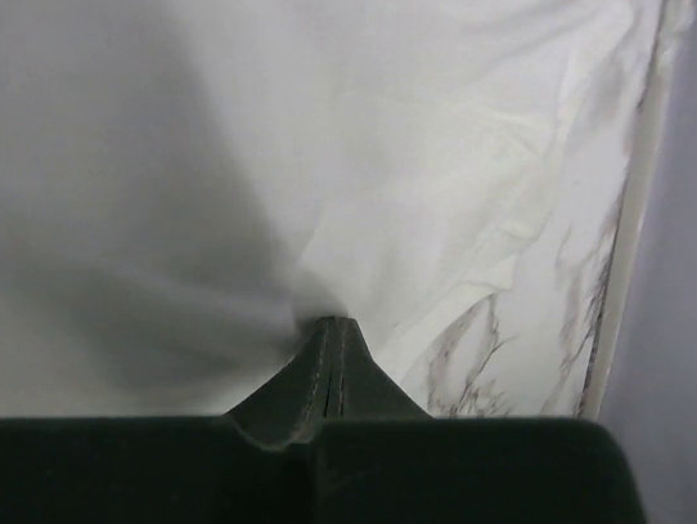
Distance from camera: which is greater, pixel <239, 170> or pixel <608, 101>?
Pixel <608, 101>
What's the camera depth reading for pixel <408, 173>?
14.6 centimeters
how far between pixel <608, 101> and pixel <48, 228>
19.4 centimeters
